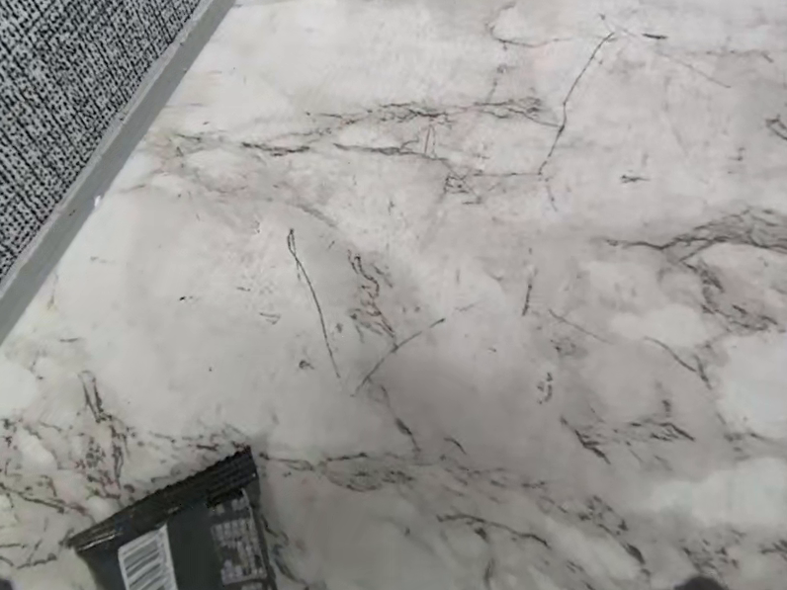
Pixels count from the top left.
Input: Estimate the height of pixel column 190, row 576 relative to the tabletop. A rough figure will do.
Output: Pixel column 190, row 576 is 1 inch above the tabletop.
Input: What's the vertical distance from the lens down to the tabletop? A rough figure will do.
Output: The camera is 8 inches above the tabletop.
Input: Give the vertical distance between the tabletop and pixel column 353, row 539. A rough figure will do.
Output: Relative to the tabletop, the height of pixel column 353, row 539 is 0 inches.
